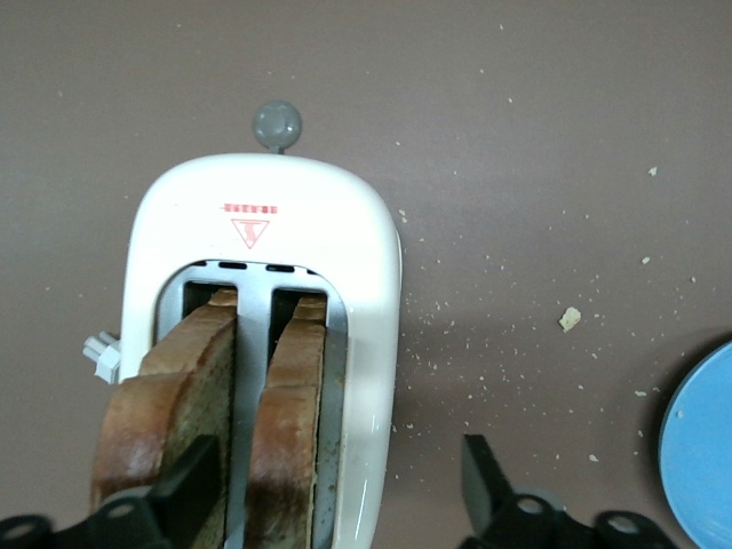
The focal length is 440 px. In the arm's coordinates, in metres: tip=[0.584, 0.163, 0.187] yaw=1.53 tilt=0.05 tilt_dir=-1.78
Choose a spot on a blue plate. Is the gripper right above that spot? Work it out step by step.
Blue plate: at (694, 456)
Where the gripper would land: (351, 411)
Offset right in the image ≈ 0.255 m
Offset up in the image ≈ -0.096 m
Image right, in the arm's axes = (cos(yaw), sin(yaw)) = (cos(1.53), sin(1.53)) = (0.041, 0.999)
Image up, in the arm's axes = (-sin(yaw), cos(yaw)) = (-0.999, 0.041)
Move = offset right × image right + offset up × image up = 0.255 × (0.041, 0.999) + (-0.096) × (-0.999, 0.041) = (0.106, 0.251) m
New position = tip + move = (0.584, 0.163) + (0.106, 0.251) = (0.690, 0.414) m
Length of the move = √(0.106² + 0.251²) = 0.272 m
Lined up (within 0.02 m)? 0.272 ≥ 0.02, so no
